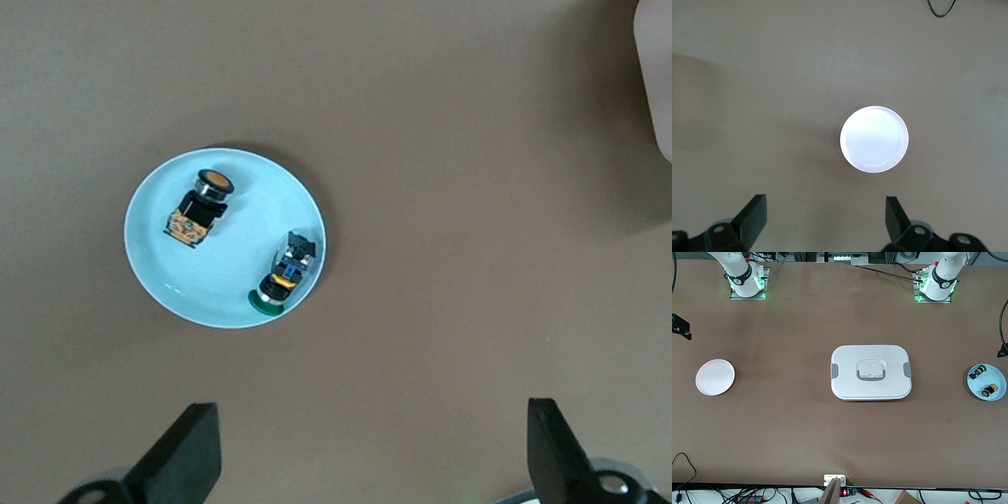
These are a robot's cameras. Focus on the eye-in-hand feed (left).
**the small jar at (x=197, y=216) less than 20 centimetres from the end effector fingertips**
No

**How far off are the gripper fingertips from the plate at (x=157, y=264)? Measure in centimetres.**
42.2 centimetres

